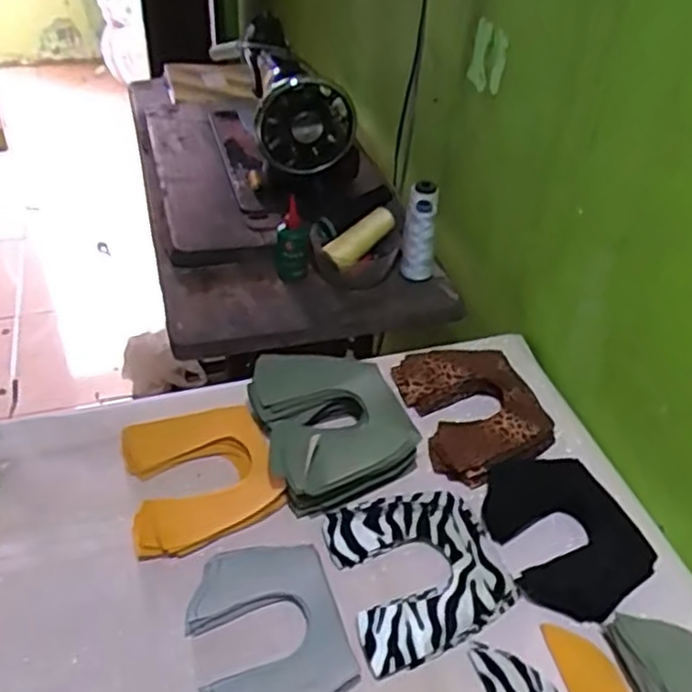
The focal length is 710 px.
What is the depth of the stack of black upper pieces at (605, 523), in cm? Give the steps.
Edge pixels: (493, 468), (617, 606)
Real span ~ 17.9 cm
Span in the image = sqrt((617 - 493)**2 + (606 - 468)**2) = 186 px
Depth = focal length * real span / span in the image = 710 * 17.9 / 186 = 68.3 cm
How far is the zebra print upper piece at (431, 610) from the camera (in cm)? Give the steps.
Edge pixels: (382, 496), (437, 656)
Real span ~ 15.2 cm
Span in the image = sqrt((437 - 382)**2 + (656 - 496)**2) = 169 px
Depth = focal length * real span / span in the image = 710 * 15.2 / 169 = 63.9 cm
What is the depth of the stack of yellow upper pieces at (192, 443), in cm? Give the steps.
Edge pixels: (131, 527), (285, 497)
Real span ~ 15.5 cm
Span in the image = sqrt((285 - 131)**2 + (527 - 497)**2) = 157 px
Depth = focal length * real span / span in the image = 710 * 15.5 / 157 = 70.1 cm
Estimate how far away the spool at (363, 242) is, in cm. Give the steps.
Edge pixels: (331, 260), (393, 216)
Real span ~ 10.4 cm
Span in the image = sqrt((393 - 331)**2 + (260 - 216)**2) = 76 px
Depth = focal length * real span / span in the image = 710 * 10.4 / 76 = 97.2 cm
